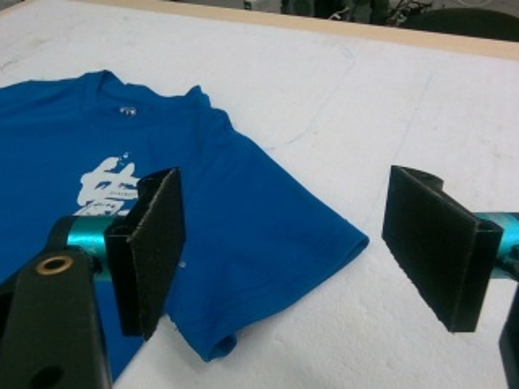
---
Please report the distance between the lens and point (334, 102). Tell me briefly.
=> It's roughly 305 millimetres from the lens.
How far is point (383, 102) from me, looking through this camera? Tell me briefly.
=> Around 297 millimetres.
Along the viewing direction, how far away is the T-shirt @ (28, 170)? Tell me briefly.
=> I'd estimate 285 millimetres.
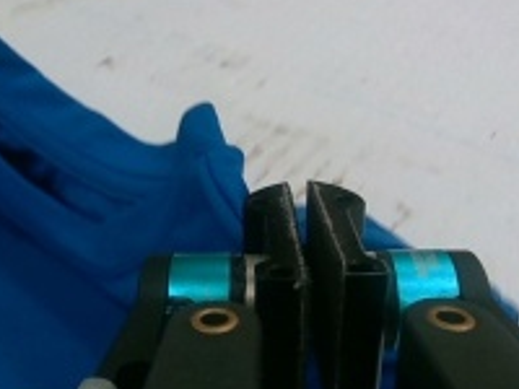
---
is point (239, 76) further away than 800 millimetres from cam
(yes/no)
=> No
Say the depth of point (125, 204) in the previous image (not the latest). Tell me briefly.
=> Roughly 246 millimetres from the viewpoint.
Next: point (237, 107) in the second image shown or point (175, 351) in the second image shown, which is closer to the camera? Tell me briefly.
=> The nearer one is point (175, 351) in the second image shown.
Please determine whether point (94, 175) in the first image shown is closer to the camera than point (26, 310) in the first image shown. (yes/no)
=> No
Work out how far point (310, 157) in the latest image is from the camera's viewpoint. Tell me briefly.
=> It's 271 millimetres away.
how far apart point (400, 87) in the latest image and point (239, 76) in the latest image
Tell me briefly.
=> approx 90 millimetres
